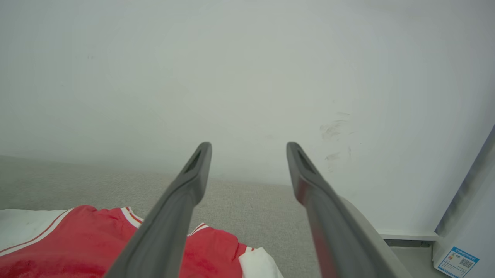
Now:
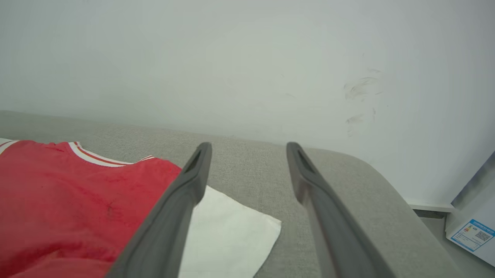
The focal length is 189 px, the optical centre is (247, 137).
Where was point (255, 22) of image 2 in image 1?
[240, 77]
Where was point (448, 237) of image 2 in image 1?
[435, 266]
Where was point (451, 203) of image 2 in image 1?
[435, 231]
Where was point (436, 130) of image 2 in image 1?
[407, 163]
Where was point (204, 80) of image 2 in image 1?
[195, 125]
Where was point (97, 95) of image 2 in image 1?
[93, 139]
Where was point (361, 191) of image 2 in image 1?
hidden
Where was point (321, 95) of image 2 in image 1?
[301, 136]
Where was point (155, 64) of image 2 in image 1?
[151, 111]
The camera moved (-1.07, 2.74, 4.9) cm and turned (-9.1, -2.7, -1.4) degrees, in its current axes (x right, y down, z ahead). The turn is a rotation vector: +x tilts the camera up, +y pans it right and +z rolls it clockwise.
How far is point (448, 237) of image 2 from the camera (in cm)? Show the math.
In image 1: (435, 266)
Lens distortion: too large to triangulate
Estimated depth ~ 65.8 cm
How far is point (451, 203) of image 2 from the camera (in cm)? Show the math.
In image 1: (435, 231)
Lens distortion: too large to triangulate
Estimated depth ~ 71.9 cm
